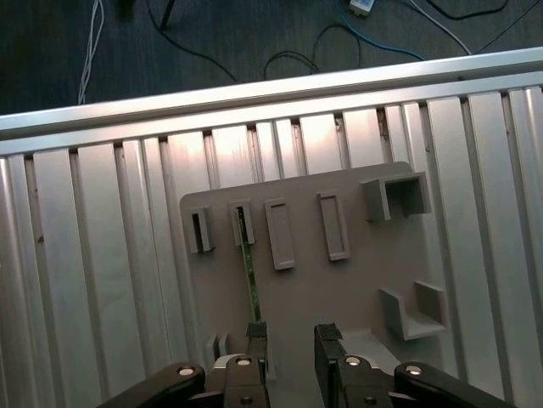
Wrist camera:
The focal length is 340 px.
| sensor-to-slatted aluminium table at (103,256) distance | 29.4 cm |
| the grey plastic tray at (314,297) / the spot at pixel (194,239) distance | 11.4 cm |
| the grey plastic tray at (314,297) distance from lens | 29.2 cm |
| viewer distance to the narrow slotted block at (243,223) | 27.2 cm |
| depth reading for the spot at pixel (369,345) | 26.4 cm |
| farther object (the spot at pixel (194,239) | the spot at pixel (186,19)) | The spot at pixel (186,19) |
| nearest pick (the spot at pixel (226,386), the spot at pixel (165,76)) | The spot at pixel (226,386) |
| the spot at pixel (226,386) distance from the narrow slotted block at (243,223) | 18.2 cm |
